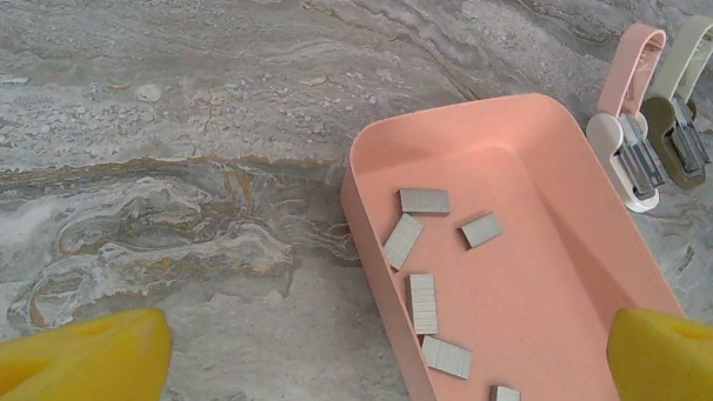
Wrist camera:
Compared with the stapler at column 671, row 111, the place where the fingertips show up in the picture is lower.
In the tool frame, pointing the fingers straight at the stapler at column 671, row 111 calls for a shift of 19 centimetres to the right and 3 centimetres down.
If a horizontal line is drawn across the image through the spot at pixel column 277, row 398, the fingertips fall above it.
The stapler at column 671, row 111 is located 30 centimetres from the end effector's fingertips.
